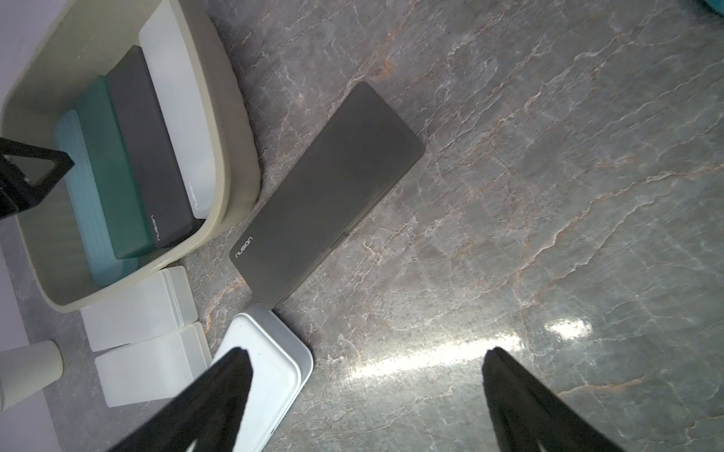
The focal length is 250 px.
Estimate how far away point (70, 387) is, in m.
0.42
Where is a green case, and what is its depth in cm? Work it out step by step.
Location: (121, 203)
Opposite edges: (89, 85), (135, 256)
Size in the image = sqrt((135 - 89)^2 + (256 - 85)^2) = 177 px
True size ≈ 19.1 cm
Depth = focal length * true size / size in the image = 250 * 19.1 / 177 = 27.0 cm
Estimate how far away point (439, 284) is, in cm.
20.2
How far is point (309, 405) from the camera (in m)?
0.26
